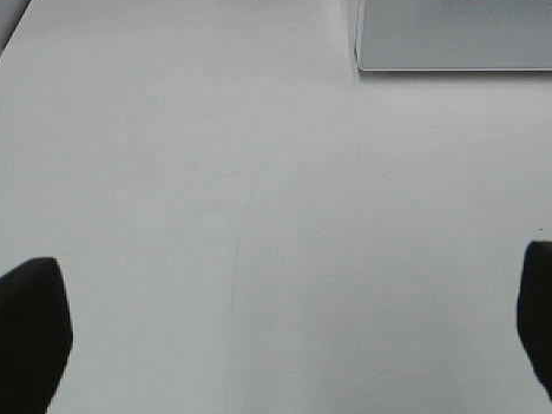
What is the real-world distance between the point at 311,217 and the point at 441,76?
195 millimetres

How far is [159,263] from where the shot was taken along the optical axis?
1.359ft

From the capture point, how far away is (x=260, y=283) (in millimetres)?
399

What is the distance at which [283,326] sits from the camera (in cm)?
38.0

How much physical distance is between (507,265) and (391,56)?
0.201m

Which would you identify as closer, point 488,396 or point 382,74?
point 488,396

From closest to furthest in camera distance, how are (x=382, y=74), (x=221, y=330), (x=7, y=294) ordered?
1. (x=7, y=294)
2. (x=221, y=330)
3. (x=382, y=74)

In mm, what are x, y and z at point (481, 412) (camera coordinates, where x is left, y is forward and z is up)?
(-117, 340, -116)

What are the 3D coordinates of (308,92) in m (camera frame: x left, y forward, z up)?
(-0.029, 0.514, 0.102)

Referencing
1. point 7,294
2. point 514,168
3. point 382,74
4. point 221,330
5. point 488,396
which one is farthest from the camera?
point 382,74

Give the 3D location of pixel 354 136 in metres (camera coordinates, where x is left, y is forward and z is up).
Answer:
(-0.065, 0.477, 0.059)

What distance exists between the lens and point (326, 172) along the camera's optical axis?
0.456 m

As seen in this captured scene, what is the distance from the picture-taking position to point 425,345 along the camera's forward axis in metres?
0.366

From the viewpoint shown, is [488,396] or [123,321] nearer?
[488,396]

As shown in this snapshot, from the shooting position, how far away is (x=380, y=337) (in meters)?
0.371

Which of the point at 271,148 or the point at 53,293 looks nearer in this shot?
the point at 53,293

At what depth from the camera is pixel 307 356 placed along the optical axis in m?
0.366

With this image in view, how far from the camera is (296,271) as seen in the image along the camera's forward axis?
0.403 meters

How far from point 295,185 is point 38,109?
9.72 inches

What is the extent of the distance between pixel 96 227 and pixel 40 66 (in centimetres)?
21.3

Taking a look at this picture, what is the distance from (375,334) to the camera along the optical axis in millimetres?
373

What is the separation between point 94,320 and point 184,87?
229mm

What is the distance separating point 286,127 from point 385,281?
0.537ft
